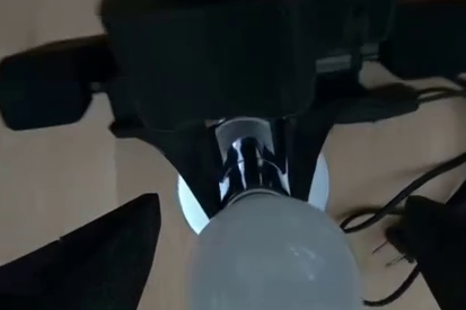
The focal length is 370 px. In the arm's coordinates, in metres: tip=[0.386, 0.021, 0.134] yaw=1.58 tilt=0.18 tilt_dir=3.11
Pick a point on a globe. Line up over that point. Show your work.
Globe: at (273, 265)
Where the gripper would land: (284, 205)
Offset right in the image ≈ -0.004 m
Offset up in the image ≈ -0.013 m
Image right, in the arm's axes = (cos(yaw), sin(yaw)) = (cos(1.58), sin(1.58)) = (-0.009, 1.000)
Image up, in the arm's axes = (-sin(yaw), cos(yaw)) = (-1.000, -0.009)
Move = offset right · image right + offset up · image up = -0.004 · (-0.009, 1.000) + (-0.013) · (-1.000, -0.009) = (0.013, -0.004) m
Target = tip + move = (0.386, 0.021) + (0.013, -0.004) = (0.399, 0.017) m
Distance to move = √(0.013² + (-0.004)²) = 0.014 m
Lined up before moving (within 0.02 m)? 0.014 < 0.02, so yes
